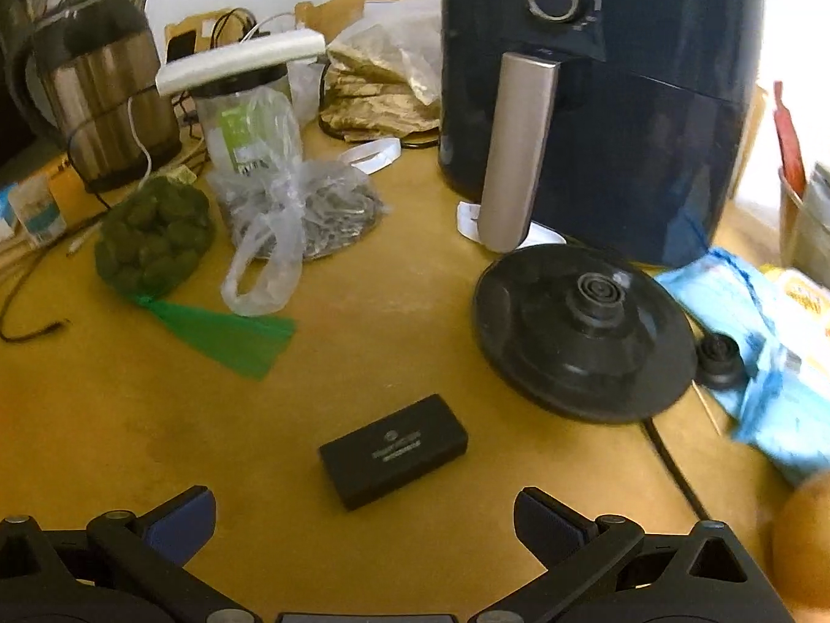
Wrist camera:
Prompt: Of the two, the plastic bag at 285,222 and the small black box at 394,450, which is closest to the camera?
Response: The small black box.

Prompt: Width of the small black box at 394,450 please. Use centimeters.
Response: 3 cm.

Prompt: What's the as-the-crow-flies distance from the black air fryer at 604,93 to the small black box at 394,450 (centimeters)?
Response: 24 cm.

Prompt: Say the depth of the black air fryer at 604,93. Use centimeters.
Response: 21 cm.

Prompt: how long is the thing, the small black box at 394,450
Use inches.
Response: 3 in.

